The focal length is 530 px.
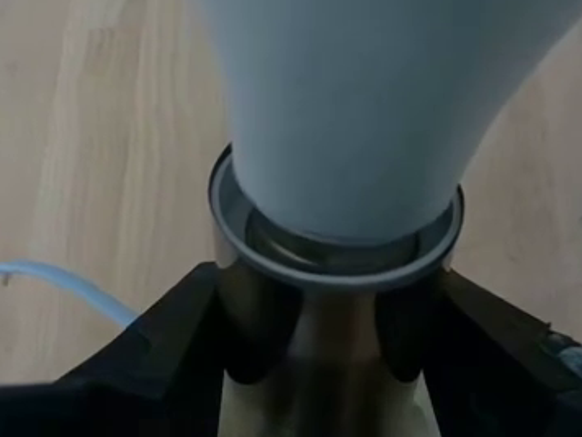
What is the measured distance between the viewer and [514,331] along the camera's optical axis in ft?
0.25

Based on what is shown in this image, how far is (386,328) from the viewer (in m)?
0.08

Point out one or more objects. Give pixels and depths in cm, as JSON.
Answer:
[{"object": "greyish socket", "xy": [337, 249], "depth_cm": 6.9}]

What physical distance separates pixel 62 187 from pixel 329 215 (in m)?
0.20

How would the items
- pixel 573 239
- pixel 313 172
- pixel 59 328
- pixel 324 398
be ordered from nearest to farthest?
1. pixel 313 172
2. pixel 324 398
3. pixel 573 239
4. pixel 59 328

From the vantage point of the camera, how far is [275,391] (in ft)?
0.29

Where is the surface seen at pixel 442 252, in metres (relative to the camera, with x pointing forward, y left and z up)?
(0.075, -0.021, -0.005)

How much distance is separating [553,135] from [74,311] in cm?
19.8

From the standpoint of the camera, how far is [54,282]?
21.8 centimetres

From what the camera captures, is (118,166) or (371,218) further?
(118,166)

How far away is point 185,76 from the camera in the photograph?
233 mm

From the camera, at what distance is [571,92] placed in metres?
0.20

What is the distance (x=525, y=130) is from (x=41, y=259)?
0.663 ft

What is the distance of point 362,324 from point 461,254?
0.13 metres

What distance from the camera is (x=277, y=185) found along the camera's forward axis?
0.06 metres

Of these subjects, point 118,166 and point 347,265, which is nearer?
point 347,265

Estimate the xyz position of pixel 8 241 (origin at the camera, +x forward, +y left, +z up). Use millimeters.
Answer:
(229, 124, -10)

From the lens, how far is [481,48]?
49 mm
